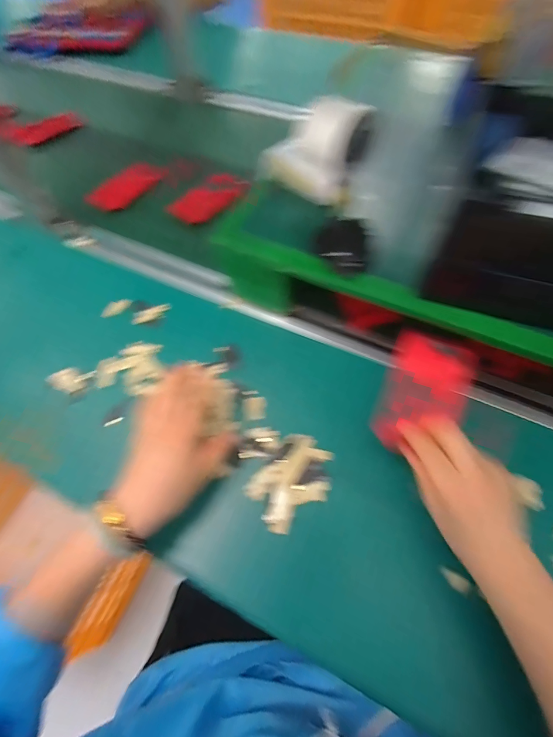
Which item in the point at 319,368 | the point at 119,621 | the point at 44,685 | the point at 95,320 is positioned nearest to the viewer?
the point at 44,685

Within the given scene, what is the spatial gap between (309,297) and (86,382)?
0.31m

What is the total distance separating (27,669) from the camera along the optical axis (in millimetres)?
268

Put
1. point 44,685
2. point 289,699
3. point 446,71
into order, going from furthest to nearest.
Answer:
point 446,71 → point 289,699 → point 44,685

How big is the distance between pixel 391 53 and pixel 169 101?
0.47 m

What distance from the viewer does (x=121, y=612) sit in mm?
910

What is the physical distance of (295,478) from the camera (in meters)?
0.37

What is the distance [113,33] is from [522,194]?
111.7 cm

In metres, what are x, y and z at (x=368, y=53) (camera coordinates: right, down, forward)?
(0.142, -0.485, 0.529)

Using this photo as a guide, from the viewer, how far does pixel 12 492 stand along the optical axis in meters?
0.98

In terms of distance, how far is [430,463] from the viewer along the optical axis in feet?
0.97

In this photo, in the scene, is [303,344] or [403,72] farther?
[303,344]

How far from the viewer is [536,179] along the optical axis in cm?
29.3

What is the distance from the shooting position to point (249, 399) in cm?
41.3

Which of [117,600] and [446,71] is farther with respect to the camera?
[117,600]

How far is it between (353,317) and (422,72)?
398mm

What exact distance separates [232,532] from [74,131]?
33.57 inches

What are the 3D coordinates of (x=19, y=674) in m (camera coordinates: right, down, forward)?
(-0.197, 0.235, 0.264)

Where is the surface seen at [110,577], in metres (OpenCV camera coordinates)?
(-0.393, 0.494, 0.812)

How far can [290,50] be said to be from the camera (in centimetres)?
123.1

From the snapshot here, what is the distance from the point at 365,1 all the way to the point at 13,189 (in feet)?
6.01

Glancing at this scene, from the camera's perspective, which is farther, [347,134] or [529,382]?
[529,382]

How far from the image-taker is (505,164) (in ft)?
0.99
